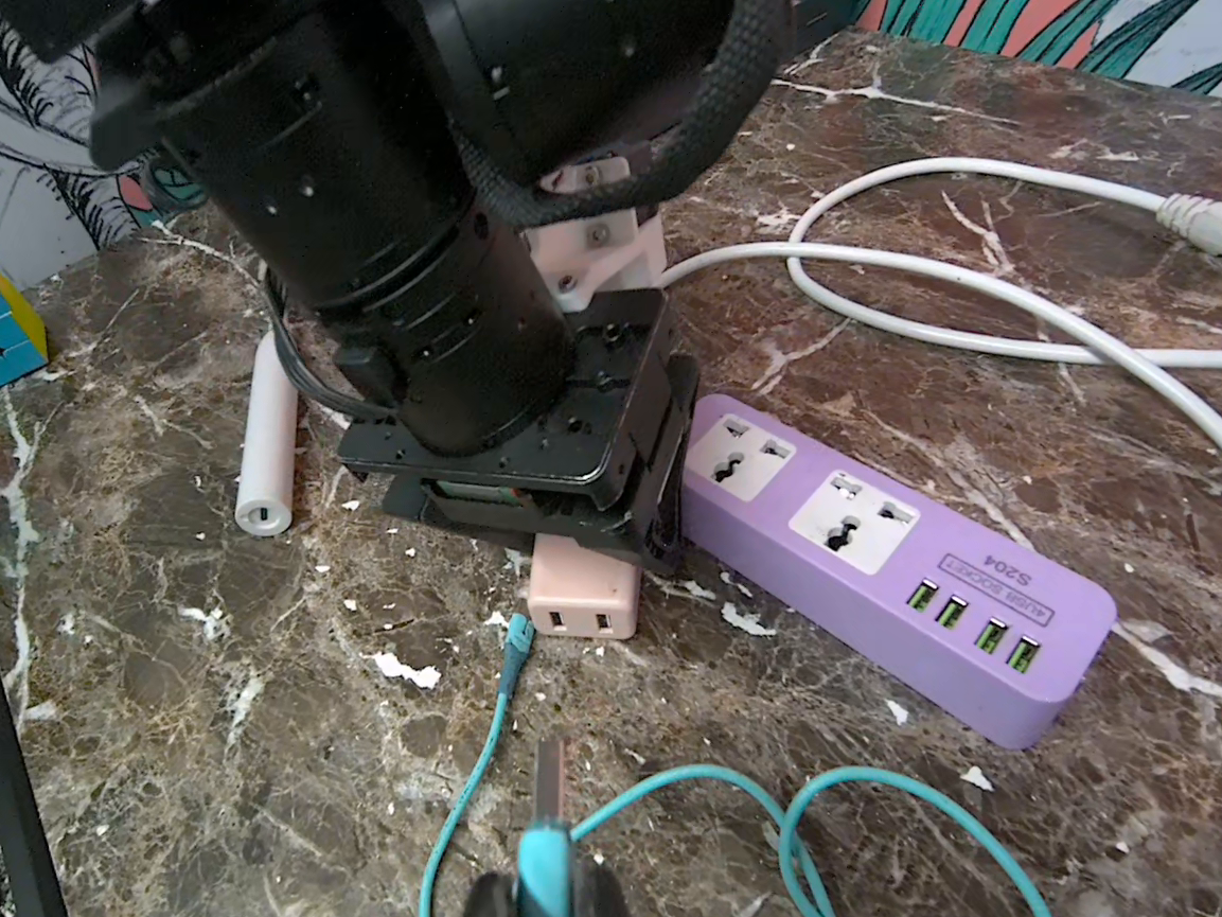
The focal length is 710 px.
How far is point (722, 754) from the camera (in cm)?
24.5
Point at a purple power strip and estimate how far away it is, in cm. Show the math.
Pixel: (991, 627)
Endpoints: (840, 638), (916, 493)
Size in the image = sqrt((916 - 840)^2 + (638 - 493)^2) = 164 px
True size ≈ 5.6 cm
Depth = focal length * true size / size in the image = 710 * 5.6 / 164 = 24.2 cm
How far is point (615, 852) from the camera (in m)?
0.232
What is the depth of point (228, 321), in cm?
46.3
